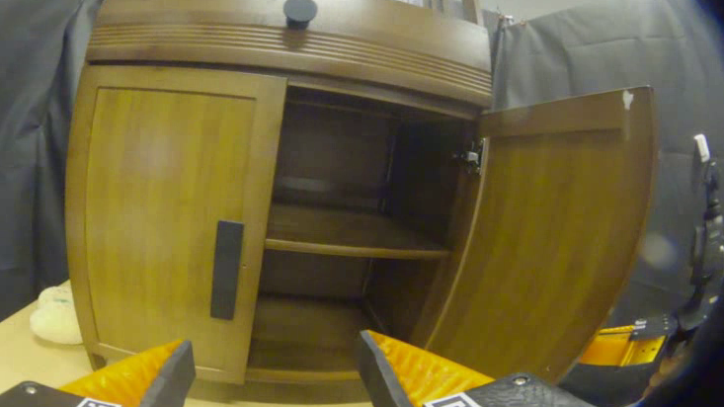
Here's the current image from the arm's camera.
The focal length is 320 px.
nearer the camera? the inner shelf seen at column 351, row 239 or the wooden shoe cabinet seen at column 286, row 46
wooden shoe cabinet
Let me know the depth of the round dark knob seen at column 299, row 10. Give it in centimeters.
31.6
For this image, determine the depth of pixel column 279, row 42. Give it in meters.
0.354
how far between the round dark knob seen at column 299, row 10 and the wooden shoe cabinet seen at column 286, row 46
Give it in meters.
0.061
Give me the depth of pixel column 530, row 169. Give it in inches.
15.1
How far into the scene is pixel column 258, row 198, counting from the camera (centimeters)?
38.9
